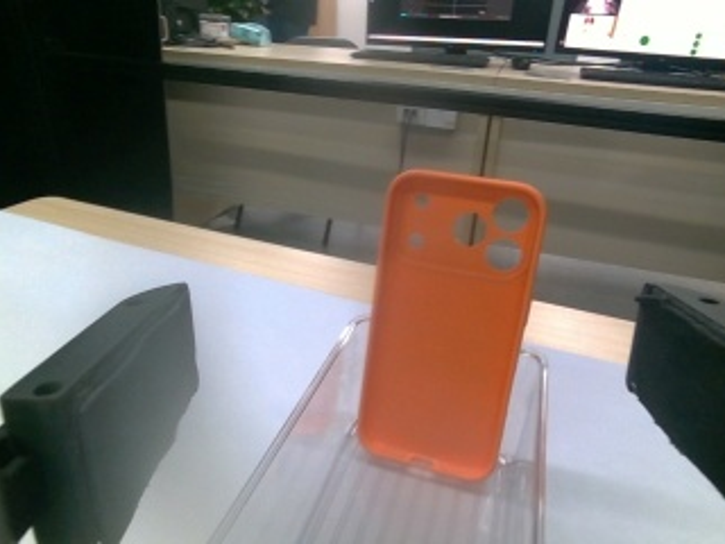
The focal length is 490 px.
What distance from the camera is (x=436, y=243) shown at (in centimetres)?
24.2

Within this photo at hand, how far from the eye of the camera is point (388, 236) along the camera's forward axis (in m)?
0.247

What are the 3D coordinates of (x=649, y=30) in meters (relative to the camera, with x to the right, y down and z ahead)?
(0.809, -0.682, 1.368)

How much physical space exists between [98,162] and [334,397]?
140.3 cm

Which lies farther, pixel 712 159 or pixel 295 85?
pixel 712 159

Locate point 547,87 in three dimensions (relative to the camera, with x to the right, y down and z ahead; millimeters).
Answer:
(470, -471, 1242)

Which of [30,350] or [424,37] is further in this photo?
[424,37]

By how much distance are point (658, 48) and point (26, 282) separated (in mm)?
1614

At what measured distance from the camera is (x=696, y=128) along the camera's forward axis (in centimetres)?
86.8

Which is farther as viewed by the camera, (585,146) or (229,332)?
(585,146)

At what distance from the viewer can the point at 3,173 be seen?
1.246 metres

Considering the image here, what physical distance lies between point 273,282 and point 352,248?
1.600 meters

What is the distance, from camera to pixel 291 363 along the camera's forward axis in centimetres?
33.7

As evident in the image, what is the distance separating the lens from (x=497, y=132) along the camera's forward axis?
53.30 inches

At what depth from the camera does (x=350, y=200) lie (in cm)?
156.8

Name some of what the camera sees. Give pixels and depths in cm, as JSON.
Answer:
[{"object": "case", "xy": [451, 323], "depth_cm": 24.7}]

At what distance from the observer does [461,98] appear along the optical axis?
0.972 m

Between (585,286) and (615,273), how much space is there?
0.185m
